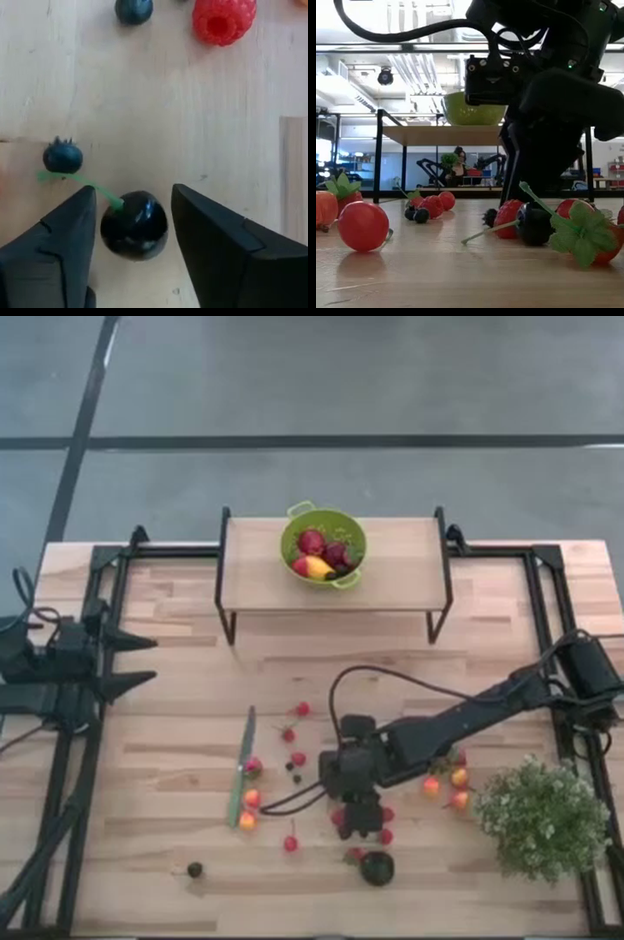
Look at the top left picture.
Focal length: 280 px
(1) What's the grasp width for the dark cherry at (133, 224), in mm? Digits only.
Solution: 24
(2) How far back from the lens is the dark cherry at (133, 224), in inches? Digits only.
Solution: 3.8
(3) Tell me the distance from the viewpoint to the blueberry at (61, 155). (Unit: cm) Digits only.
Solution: 11.1
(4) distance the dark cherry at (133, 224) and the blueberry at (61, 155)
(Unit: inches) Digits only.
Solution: 1.5
